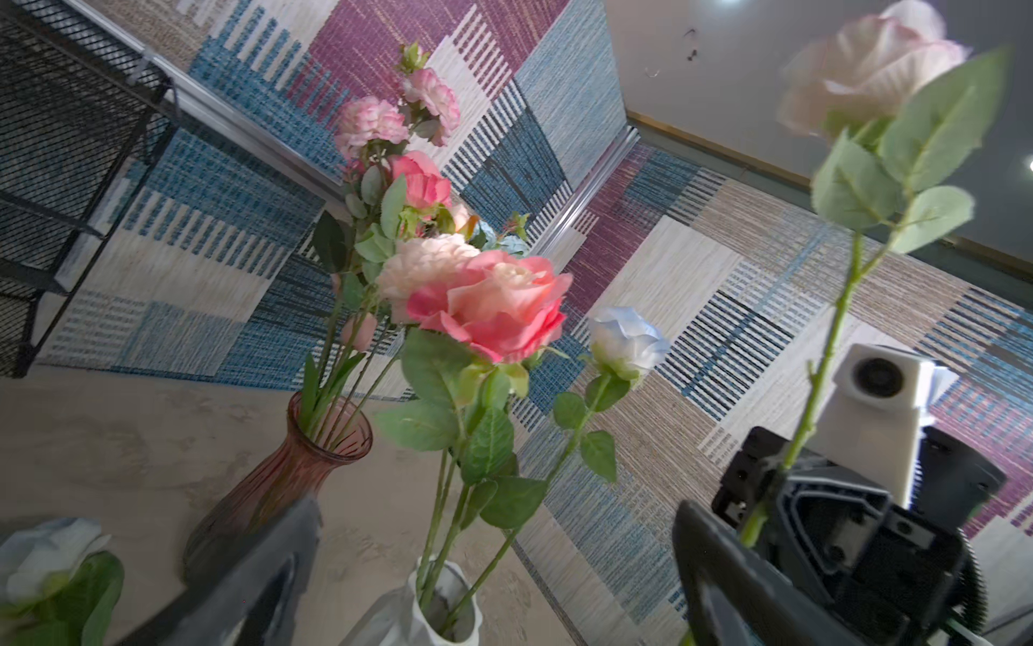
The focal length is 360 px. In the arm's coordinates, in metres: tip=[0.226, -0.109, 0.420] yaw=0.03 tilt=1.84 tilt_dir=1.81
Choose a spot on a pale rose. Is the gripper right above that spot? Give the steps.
Pale rose: at (858, 72)
Where the gripper would land: below the picture
Offset right in the picture ≈ 0.058 m
Offset up in the picture ≈ 0.103 m
Picture right, in the arm's axes = (cos(yaw), sin(yaw)) = (cos(0.03), sin(0.03)) = (1.000, 0.030)
Picture up, in the arm's axes = (-sin(yaw), cos(yaw)) = (-0.030, 1.000)
Move = offset right × picture right + offset up × picture up = 0.058 × (1.000, 0.030) + 0.103 × (-0.030, 1.000) = (0.055, 0.105) m
New position = tip + move = (0.226, -0.109) + (0.055, 0.105) = (0.281, -0.004) m
Length of the move = √(0.055² + 0.105²) = 0.119 m
Lined up (within 0.02 m)? 0.119 ≥ 0.02, so no
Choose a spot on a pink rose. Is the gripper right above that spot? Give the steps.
Pink rose: at (493, 308)
Where the gripper would land: below the picture
Offset right in the picture ≈ -0.026 m
Offset up in the picture ≈ 0.082 m
Picture right, in the arm's axes = (cos(yaw), sin(yaw)) = (cos(0.03), sin(0.03)) = (1.000, 0.030)
Picture up, in the arm's axes = (-sin(yaw), cos(yaw)) = (-0.030, 1.000)
Move = offset right × picture right + offset up × picture up = -0.026 × (1.000, 0.030) + 0.082 × (-0.030, 1.000) = (-0.028, 0.081) m
New position = tip + move = (0.226, -0.109) + (-0.028, 0.081) = (0.198, -0.028) m
Length of the move = √((-0.028)² + 0.081²) = 0.086 m
Lined up (within 0.02 m)? 0.086 ≥ 0.02, so no
